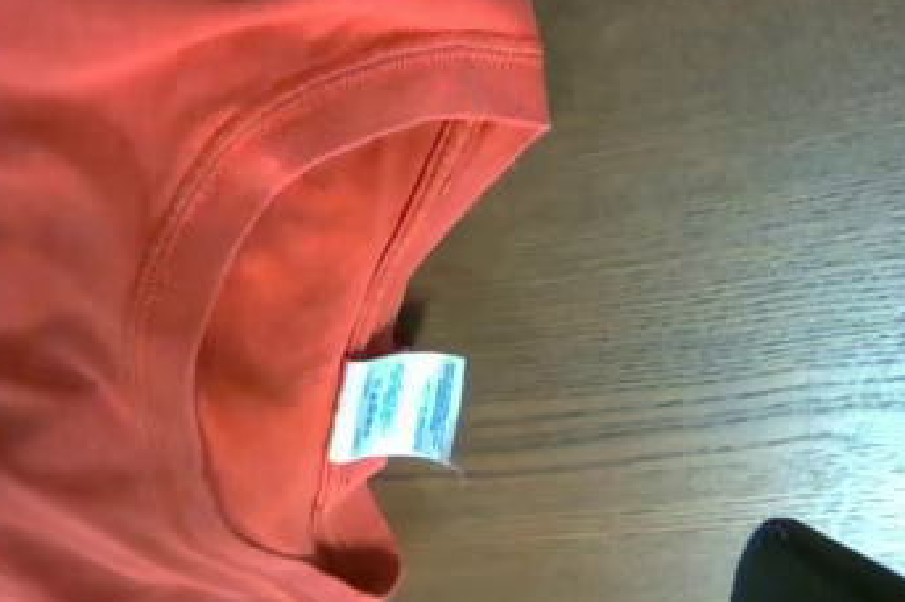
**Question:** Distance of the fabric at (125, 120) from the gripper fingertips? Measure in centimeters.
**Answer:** about 16.9 cm

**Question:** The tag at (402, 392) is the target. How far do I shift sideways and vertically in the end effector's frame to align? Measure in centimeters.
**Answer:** 1.8 cm to the right, then 7.5 cm down

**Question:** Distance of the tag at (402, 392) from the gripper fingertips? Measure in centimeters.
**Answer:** about 16.3 cm

